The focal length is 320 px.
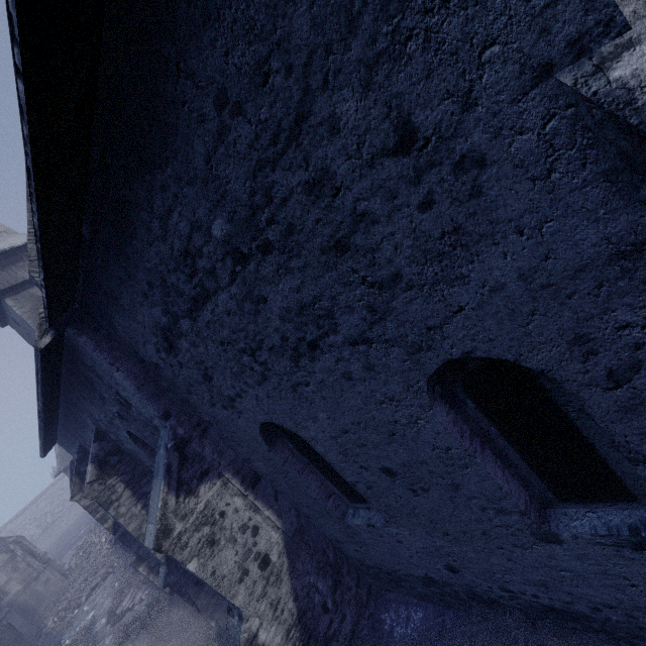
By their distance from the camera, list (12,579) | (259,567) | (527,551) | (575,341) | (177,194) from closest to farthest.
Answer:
(575,341) < (177,194) < (527,551) < (259,567) < (12,579)

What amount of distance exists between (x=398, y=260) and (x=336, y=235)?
45 cm

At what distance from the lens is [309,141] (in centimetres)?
192

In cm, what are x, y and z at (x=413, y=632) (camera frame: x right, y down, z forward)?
(139, 477, 498)

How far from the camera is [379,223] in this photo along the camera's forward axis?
2.01 meters

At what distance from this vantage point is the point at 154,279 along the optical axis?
3.56m

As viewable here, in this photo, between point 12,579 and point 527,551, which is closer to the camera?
point 527,551

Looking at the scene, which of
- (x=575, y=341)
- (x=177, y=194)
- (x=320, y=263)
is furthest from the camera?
(x=177, y=194)

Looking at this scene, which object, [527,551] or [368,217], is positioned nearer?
[368,217]

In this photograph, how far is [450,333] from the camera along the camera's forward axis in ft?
7.28

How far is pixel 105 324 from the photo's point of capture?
495 centimetres

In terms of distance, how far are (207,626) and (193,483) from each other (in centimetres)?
657

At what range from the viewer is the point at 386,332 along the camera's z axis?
2477 millimetres

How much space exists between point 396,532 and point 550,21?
5.10 m

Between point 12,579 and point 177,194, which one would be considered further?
point 12,579

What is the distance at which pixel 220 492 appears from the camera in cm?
523

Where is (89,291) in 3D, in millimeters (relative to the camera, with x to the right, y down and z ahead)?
(-3278, -446, 4531)

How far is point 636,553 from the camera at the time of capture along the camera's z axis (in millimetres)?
2582

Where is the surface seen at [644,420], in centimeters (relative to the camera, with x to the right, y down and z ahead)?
(193, 59, 194)

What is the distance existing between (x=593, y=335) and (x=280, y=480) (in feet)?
15.9

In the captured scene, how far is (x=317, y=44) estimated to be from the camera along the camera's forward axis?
5.32 ft

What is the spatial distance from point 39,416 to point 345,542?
7.89 m

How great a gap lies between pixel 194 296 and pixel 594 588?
487cm
